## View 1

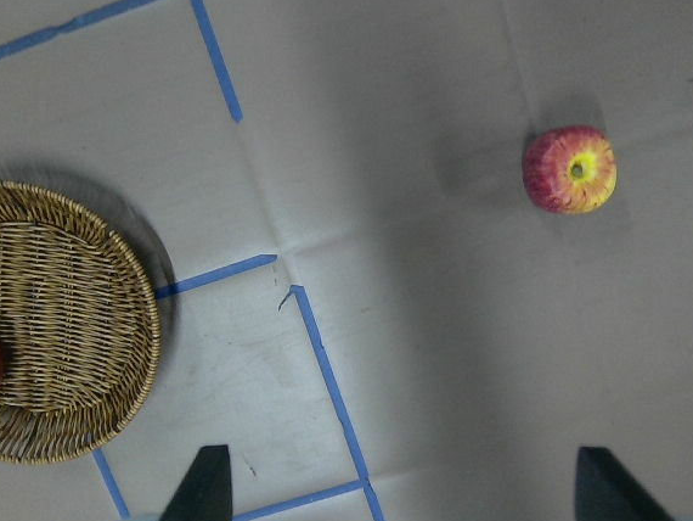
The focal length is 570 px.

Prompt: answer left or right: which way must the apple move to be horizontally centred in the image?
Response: Left

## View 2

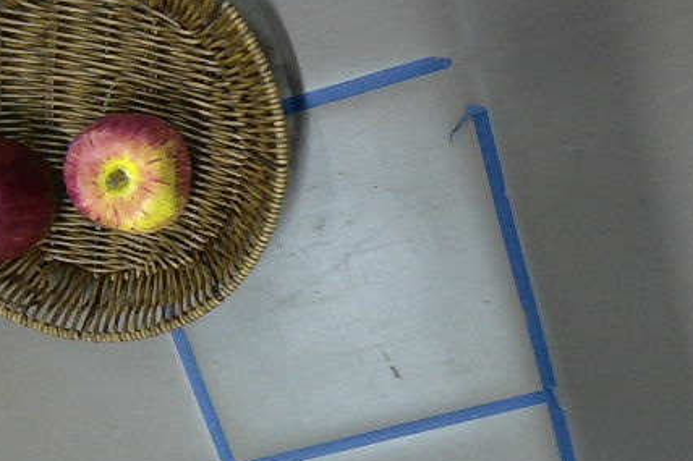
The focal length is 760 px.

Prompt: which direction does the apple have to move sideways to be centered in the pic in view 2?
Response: Right

